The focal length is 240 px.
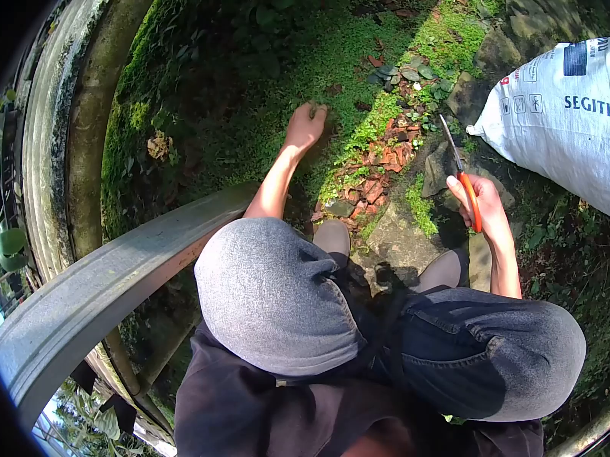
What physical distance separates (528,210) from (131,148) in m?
1.24

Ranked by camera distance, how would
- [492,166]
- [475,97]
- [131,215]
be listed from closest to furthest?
[475,97] → [492,166] → [131,215]

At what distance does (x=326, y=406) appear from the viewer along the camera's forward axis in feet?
0.66

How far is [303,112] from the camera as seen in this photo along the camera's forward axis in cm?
40.9

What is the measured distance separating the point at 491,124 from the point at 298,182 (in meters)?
0.46

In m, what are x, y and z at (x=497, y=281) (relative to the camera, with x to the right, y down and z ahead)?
(0.297, 0.082, 0.269)

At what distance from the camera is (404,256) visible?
520mm

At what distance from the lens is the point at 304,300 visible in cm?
16.0

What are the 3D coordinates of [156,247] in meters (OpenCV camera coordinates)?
(-0.180, 0.021, 0.241)

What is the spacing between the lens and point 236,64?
0.46m

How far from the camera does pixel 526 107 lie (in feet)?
0.74

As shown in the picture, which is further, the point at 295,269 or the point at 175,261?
the point at 175,261

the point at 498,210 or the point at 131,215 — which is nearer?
the point at 498,210

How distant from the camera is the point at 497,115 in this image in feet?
1.04

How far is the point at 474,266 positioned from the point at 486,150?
0.29m

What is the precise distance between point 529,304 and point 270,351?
0.28 meters

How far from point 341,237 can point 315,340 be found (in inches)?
15.11

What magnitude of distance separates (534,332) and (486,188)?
0.23 metres

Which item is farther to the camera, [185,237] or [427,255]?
[427,255]

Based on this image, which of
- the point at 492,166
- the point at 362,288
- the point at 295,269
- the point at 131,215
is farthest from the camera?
the point at 131,215

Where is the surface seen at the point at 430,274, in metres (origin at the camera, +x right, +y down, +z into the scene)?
(0.279, 0.105, 0.464)

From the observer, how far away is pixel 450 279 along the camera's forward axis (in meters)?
0.45

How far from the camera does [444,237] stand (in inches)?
18.51
